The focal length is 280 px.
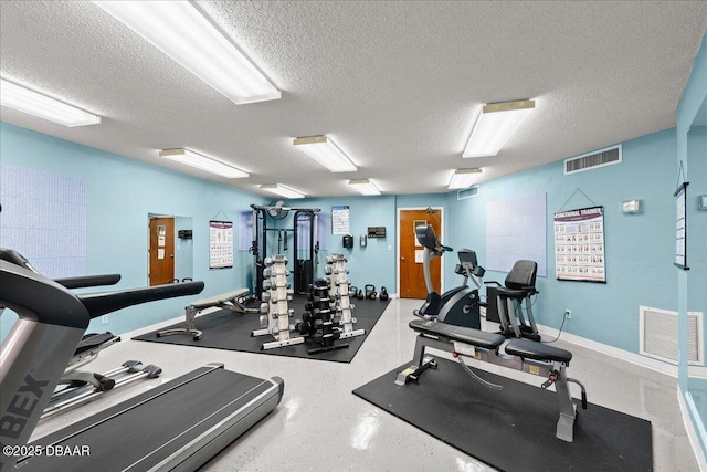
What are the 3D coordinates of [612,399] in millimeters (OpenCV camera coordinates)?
(2198, 1387, 2395)

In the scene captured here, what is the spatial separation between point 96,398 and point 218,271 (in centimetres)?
348

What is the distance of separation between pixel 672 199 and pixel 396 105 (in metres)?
2.99

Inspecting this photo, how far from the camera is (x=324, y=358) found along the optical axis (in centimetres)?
322

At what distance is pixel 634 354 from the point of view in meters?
3.09

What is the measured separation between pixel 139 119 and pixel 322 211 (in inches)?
189

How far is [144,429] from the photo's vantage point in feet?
5.90

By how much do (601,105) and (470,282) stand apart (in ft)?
13.1

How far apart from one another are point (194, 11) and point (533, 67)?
2.09 metres

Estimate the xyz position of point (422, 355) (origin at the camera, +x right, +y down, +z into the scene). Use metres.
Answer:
(0.70, 1.20, 2.85)

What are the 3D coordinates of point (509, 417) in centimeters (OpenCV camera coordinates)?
(119, 138, 216)

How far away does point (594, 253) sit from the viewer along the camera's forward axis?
3512 mm

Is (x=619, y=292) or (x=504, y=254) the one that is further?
(x=504, y=254)

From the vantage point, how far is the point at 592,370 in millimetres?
2910

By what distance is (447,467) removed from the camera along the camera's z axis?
170 cm

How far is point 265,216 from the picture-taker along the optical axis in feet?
23.5

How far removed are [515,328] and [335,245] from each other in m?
4.47

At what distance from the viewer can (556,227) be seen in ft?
13.1

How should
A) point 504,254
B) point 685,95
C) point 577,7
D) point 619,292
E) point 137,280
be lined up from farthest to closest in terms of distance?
point 504,254
point 137,280
point 619,292
point 685,95
point 577,7

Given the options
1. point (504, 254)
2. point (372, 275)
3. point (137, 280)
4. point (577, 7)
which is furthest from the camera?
point (372, 275)

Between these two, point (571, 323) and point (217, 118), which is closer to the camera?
point (217, 118)

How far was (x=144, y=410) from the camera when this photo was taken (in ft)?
6.62

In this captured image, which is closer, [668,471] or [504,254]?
[668,471]
